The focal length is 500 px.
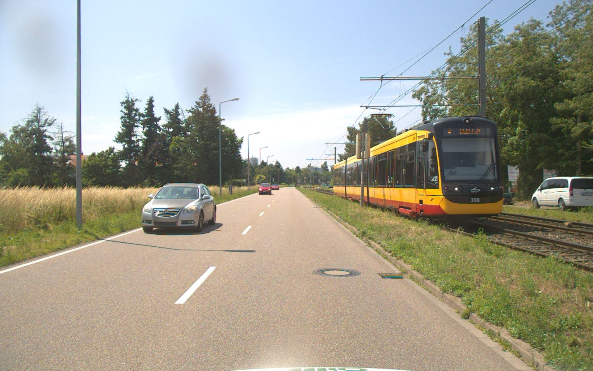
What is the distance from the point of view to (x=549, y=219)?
19288 mm

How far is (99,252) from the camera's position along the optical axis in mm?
11346

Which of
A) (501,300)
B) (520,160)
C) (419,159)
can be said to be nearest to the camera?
(501,300)

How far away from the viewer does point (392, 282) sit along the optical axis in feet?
26.3

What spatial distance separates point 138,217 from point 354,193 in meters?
17.4

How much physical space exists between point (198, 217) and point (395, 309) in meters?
10.8

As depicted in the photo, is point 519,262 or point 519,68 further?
point 519,68

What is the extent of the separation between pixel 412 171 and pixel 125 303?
1323 cm

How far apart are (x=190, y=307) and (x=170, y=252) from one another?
5179 millimetres

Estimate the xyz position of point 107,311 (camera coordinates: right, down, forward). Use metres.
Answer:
(-2.34, 1.48, 6.01)

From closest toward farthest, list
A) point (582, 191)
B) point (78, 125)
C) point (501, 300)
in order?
point (501, 300) → point (78, 125) → point (582, 191)

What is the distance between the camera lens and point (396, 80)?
30074 mm

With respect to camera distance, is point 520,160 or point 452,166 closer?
point 452,166

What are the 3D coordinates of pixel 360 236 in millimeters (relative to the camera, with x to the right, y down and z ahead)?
(1761, 1524, 14729)

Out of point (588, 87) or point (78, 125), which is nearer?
point (78, 125)

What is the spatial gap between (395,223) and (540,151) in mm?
25796

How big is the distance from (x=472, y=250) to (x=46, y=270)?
25.6ft

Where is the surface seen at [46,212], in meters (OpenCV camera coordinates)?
(-7.29, 0.81, 14.26)

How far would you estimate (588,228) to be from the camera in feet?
54.5

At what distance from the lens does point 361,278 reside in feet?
27.2

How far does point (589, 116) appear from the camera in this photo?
114 ft

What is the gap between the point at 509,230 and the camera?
49.1ft

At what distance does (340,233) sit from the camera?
16.0 metres
